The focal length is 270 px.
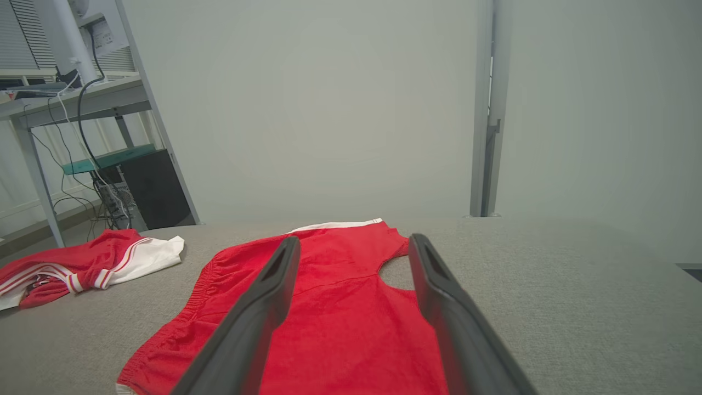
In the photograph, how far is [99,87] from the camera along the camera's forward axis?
0.87m

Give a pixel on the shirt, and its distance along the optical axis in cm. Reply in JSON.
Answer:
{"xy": [82, 263], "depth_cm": 41.8}

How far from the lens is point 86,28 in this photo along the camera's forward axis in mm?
917

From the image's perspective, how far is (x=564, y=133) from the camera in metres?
0.63

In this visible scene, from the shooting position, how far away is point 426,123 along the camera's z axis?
2.271 ft

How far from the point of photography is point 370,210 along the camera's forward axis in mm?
827

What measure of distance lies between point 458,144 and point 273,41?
1.786 ft

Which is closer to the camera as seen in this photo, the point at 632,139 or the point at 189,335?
the point at 189,335

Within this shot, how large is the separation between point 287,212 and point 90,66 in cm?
91.9

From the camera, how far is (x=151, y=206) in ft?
5.06

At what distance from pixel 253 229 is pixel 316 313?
314 mm

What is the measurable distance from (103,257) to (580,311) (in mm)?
664

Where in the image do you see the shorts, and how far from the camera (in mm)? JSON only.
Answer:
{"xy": [346, 306], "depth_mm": 287}

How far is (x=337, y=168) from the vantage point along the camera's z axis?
0.79 m

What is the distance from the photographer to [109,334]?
0.31 metres

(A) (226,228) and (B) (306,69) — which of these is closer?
(A) (226,228)

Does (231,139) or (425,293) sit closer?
(425,293)

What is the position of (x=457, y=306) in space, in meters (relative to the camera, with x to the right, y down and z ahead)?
(0.029, 0.024, 0.073)

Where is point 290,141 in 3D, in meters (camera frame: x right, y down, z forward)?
(-0.174, -0.230, 0.789)
